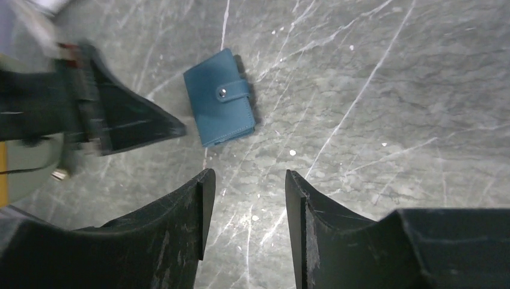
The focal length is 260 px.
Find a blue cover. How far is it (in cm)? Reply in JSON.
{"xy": [218, 90], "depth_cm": 32.1}
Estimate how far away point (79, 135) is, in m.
0.224
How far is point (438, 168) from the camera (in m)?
0.250
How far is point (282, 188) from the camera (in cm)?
31.0
